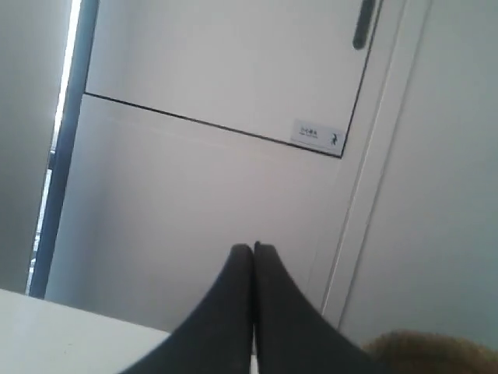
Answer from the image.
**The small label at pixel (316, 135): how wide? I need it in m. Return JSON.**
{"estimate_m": 0.074}

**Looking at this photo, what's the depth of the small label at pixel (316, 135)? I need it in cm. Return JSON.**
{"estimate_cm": 114.3}

